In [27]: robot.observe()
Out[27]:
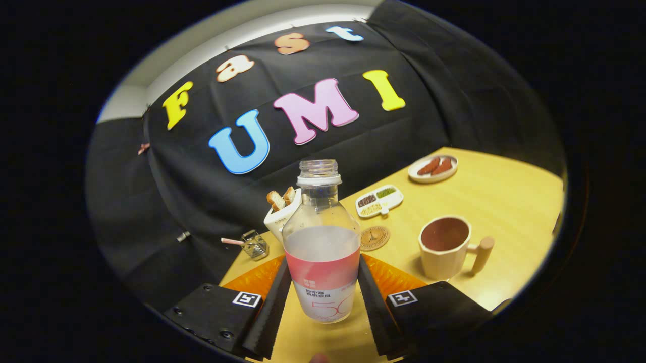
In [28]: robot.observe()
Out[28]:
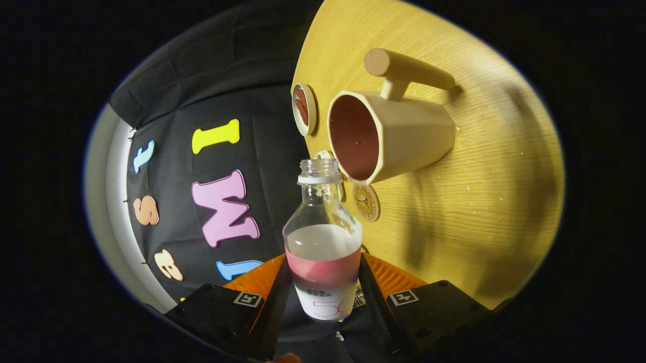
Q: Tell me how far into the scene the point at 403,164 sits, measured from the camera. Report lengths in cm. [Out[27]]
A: 83.1
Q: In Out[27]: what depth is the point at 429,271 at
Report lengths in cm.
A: 19.8
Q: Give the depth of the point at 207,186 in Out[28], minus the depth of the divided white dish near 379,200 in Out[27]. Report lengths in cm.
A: 10.1
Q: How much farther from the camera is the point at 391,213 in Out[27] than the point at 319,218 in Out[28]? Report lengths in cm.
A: 36.5
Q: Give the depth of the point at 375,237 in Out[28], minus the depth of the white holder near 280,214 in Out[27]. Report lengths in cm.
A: -6.4
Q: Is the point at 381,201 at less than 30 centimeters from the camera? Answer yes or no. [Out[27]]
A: no
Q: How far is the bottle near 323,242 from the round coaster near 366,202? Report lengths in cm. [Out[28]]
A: 26.7
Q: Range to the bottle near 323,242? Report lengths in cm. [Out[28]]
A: 9.8
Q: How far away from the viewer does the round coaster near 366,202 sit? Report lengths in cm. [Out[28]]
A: 35.0
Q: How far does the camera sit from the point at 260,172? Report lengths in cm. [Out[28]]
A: 71.3
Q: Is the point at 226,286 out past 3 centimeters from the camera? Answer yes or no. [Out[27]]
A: yes
